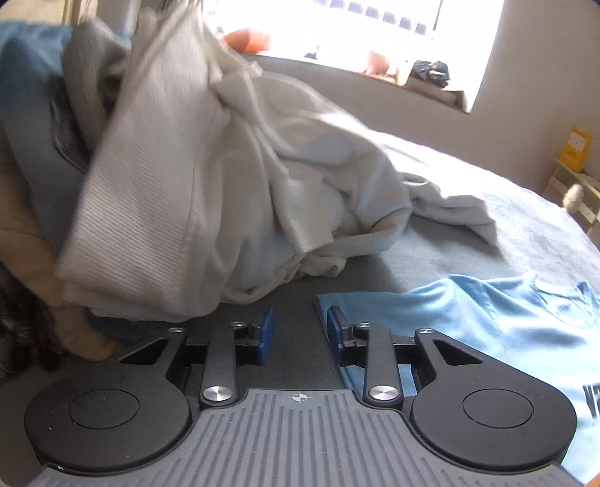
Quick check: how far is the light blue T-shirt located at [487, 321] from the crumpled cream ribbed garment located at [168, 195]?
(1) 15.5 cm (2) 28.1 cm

(2)

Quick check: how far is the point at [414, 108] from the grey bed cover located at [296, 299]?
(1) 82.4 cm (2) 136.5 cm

(2)

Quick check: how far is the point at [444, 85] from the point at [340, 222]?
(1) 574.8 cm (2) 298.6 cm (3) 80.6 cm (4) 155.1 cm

(4)

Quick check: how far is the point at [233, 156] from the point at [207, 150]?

1.7 cm

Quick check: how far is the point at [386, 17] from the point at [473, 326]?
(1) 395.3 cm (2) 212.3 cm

(2)

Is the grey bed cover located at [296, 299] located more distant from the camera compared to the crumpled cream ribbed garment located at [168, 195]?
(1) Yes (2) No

(1)

